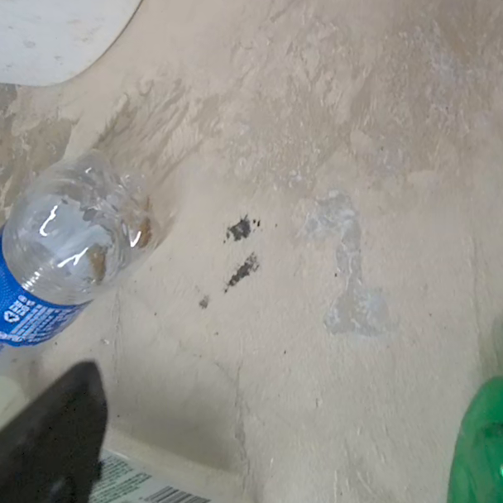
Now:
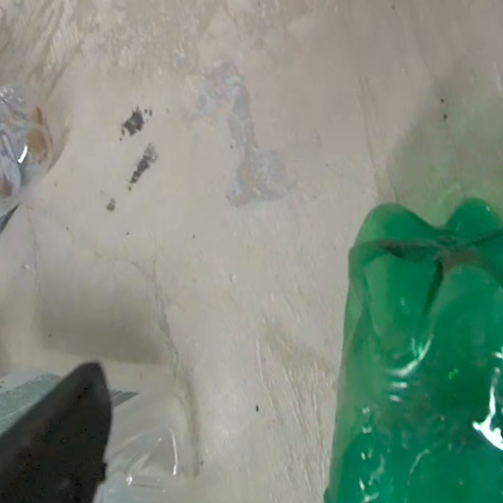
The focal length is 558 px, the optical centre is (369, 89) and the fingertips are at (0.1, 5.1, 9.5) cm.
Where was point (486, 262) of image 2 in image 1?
out of view
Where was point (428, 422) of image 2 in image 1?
out of view
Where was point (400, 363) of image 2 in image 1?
out of view
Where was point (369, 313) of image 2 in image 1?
[502, 501]
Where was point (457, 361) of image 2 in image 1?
out of view
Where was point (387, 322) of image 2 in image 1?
out of view
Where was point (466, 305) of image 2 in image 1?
out of view
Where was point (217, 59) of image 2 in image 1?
[334, 190]
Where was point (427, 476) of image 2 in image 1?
out of view
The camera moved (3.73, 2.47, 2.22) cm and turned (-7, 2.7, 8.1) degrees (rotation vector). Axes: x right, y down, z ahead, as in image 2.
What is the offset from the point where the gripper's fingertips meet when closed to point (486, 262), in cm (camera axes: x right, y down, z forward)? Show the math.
Same point in image 1: out of view, so can't triangulate
Depth by eye: about 13.3 cm
Right of the camera: about 2.8 cm
Down from the camera: about 3.8 cm
Offset = (right, down, depth) - fingertips = (2.8, 3.8, 13.3) - (0.1, 5.1, 9.5) = (2.7, -1.3, 3.8) cm
Between the fingers? no
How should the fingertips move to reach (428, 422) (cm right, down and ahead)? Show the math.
Same point in image 1: out of view, so can't triangulate
Depth by eye: about 13.6 cm
Right of the camera: about 1.4 cm
Down from the camera: about 7.6 cm
Offset = (right, down, depth) - fingertips = (1.4, 7.6, 13.6) - (0.1, 5.1, 9.5) = (1.3, 2.5, 4.1) cm
Between the fingers? no
